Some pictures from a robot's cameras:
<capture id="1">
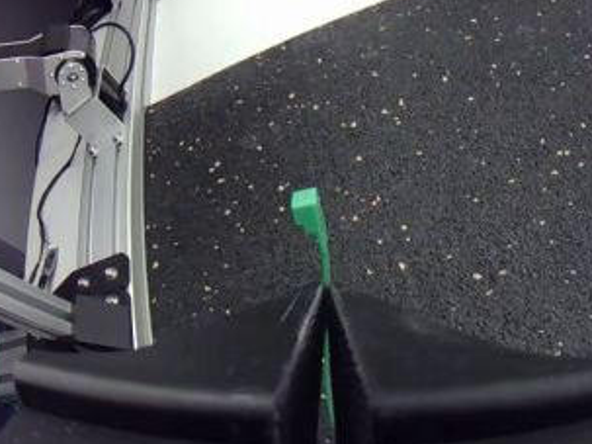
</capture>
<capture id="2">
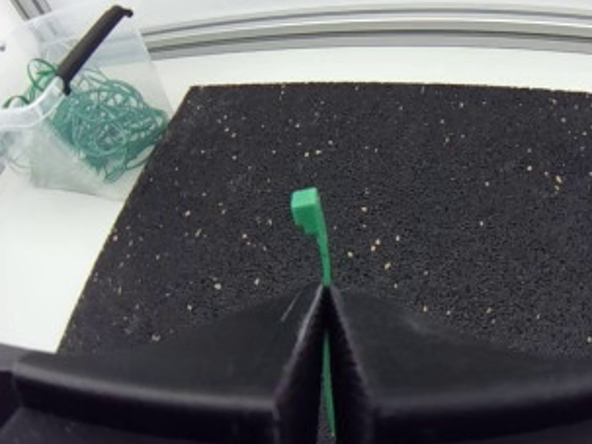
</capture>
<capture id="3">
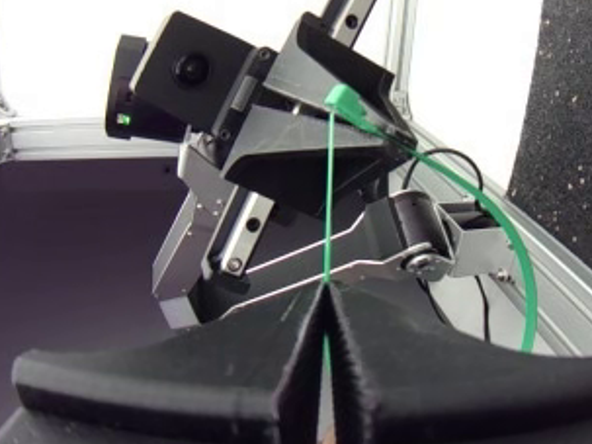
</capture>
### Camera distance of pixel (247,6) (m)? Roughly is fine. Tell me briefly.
Roughly 0.68 metres from the viewpoint.

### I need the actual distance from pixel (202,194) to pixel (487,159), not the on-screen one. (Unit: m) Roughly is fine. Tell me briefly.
Straight line: 0.38 metres.

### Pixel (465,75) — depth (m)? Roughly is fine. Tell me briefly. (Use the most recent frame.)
Close to 0.54 metres.

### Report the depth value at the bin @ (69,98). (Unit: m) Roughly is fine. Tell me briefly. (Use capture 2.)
The camera is 0.38 metres from the bin @ (69,98).

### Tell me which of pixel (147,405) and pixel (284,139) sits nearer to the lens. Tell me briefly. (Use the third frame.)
The nearer one is pixel (147,405).

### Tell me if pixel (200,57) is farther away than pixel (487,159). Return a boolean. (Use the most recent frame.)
false

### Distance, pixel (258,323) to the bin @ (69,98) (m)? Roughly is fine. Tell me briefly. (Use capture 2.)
I'd say 0.40 metres.

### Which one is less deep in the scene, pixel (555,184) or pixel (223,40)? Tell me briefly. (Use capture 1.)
Pixel (555,184).

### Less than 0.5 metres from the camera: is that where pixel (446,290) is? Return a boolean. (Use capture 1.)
true

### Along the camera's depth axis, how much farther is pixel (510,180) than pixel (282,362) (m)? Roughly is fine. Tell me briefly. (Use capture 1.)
Depth difference is 0.28 metres.

